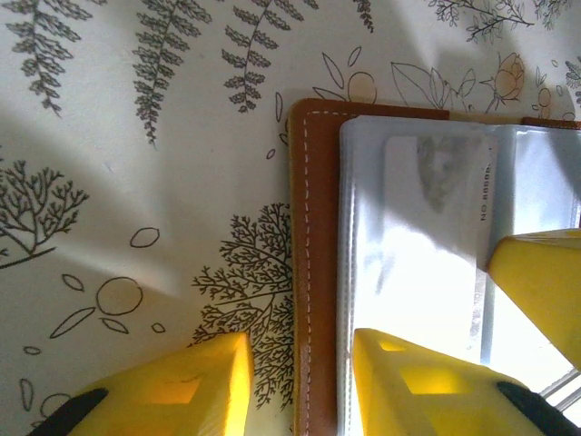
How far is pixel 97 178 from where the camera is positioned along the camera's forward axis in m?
0.072

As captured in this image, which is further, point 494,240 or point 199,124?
point 494,240

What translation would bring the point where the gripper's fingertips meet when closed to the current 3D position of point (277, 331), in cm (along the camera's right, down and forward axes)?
(-0.6, -0.3, 0.4)

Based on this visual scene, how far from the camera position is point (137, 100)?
73 mm

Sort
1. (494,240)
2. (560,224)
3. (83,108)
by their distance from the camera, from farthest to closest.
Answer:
(560,224) > (494,240) > (83,108)

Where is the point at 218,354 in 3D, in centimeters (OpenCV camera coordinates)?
(-1.7, 3.0, 7.8)

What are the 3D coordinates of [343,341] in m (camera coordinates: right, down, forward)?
(0.014, 0.035, 0.100)

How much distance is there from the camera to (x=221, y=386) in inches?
2.64

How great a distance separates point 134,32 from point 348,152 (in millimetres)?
54

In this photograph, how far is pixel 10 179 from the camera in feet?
0.213

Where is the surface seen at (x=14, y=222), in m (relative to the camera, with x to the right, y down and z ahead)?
(-0.053, 0.001, 0.066)

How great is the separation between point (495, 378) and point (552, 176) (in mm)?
117

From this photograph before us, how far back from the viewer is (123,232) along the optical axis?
0.248ft

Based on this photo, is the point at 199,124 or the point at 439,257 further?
the point at 439,257

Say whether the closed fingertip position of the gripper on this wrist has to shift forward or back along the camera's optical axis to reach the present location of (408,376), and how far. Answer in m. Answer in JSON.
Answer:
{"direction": "back", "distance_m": 0.022}

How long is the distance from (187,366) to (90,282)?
1.06 inches

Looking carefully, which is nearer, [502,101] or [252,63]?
[252,63]

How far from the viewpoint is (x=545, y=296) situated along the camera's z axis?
105mm

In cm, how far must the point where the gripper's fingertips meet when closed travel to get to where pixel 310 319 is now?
0.8

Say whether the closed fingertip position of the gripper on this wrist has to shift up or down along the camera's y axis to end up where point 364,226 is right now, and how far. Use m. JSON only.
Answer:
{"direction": "up", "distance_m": 0.032}

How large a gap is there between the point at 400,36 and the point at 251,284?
8.4 cm

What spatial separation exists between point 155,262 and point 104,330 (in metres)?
0.018

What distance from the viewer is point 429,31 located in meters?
0.110

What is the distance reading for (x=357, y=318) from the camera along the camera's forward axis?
99 millimetres

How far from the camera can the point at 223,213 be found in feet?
0.282

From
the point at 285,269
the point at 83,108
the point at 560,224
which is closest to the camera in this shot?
the point at 83,108

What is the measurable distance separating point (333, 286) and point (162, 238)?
0.047 metres
